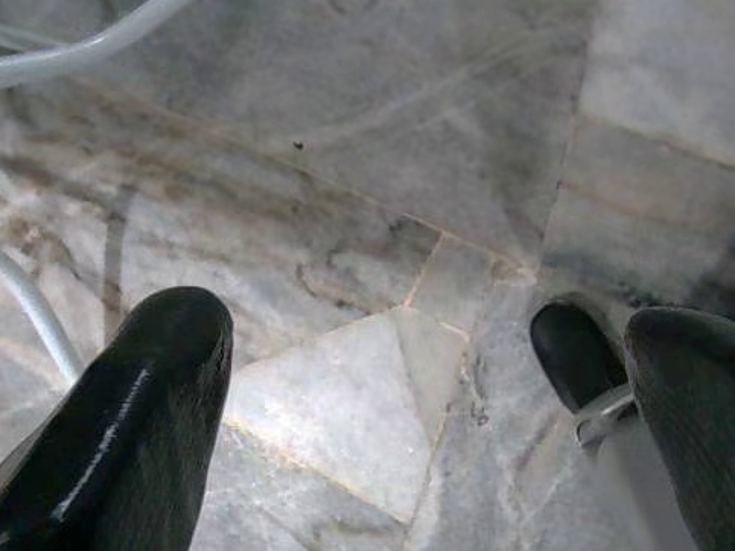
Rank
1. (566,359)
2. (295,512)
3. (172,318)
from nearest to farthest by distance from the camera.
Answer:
(172,318), (566,359), (295,512)

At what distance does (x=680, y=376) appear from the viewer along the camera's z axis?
0.084m

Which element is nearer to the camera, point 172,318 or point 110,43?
point 172,318

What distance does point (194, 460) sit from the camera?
83 mm

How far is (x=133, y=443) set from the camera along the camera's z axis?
64 mm

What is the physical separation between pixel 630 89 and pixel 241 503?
0.613 meters

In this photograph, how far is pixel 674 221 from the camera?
1.925 ft

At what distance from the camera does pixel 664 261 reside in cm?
59.0

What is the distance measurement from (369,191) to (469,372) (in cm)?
21.9

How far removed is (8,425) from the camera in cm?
79.5

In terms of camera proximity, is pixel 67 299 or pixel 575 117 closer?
pixel 575 117

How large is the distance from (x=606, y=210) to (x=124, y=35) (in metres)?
0.505

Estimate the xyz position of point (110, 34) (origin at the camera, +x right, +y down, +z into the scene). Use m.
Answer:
(-0.247, -0.232, 0.596)

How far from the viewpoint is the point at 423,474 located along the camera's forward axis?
2.124ft

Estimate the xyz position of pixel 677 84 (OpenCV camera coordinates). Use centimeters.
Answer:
(30.2, -18.6, 58.3)

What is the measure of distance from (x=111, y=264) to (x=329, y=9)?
15.27 inches

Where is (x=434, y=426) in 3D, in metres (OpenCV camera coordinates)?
(0.071, 0.161, 0.643)

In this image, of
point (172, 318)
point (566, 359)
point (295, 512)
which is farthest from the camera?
point (295, 512)

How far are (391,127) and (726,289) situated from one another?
37.3 centimetres

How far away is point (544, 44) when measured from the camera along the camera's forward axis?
2.002 ft

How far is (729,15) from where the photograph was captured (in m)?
0.570

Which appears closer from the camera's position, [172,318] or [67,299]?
[172,318]

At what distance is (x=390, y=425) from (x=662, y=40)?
0.477 metres
